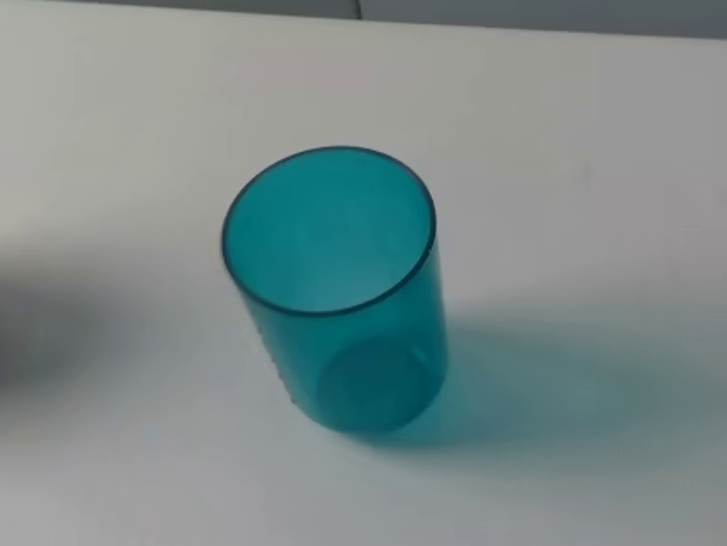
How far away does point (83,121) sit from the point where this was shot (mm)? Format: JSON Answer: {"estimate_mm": 514}
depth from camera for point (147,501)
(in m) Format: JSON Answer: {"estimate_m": 0.392}
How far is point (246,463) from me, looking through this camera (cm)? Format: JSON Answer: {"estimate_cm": 39.6}
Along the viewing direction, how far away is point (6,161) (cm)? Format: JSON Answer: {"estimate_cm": 50.4}
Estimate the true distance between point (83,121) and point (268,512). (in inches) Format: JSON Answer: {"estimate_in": 9.0}
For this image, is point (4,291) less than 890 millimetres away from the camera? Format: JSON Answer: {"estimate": true}
